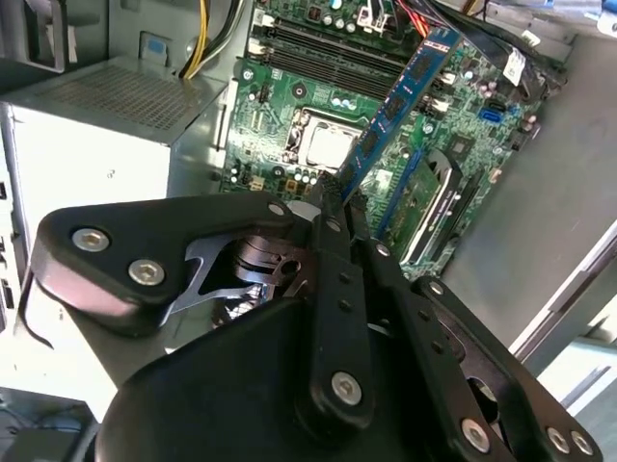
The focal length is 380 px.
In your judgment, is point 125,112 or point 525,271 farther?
point 525,271

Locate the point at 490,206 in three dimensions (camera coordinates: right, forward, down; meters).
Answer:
(0.170, 0.352, -0.021)

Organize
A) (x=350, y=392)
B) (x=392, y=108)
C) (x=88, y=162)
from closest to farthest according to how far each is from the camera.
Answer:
1. (x=350, y=392)
2. (x=392, y=108)
3. (x=88, y=162)

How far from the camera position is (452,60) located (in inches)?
11.51

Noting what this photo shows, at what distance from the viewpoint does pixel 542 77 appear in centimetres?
25.2

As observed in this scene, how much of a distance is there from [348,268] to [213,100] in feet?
0.708

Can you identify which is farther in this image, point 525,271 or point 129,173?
point 525,271

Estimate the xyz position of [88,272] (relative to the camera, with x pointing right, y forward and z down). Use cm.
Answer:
(-3.9, 6.7, 0.8)

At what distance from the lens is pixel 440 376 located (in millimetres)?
74

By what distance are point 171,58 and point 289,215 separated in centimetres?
25.6

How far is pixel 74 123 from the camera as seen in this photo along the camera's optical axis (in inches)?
7.30

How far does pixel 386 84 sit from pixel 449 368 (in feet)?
0.883

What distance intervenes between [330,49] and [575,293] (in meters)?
0.231

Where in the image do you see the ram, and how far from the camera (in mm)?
[406,97], 149 mm

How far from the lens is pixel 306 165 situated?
0.338 meters

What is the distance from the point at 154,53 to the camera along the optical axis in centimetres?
30.7

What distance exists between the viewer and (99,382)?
0.216 ft

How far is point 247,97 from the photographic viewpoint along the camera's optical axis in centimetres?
31.5

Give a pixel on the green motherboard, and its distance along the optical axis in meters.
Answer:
[288, 144], 0.332 meters
